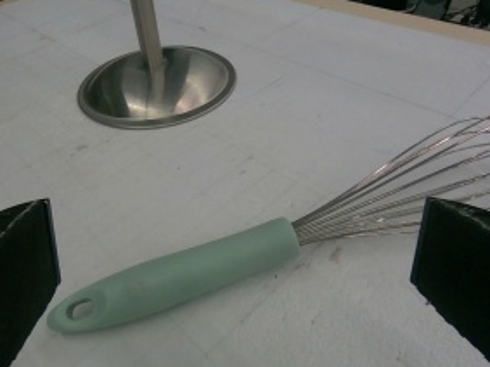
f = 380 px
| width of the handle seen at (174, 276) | 2.3 centimeters |
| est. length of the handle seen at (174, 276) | 12.5 centimeters |
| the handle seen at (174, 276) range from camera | 17.7 centimeters |
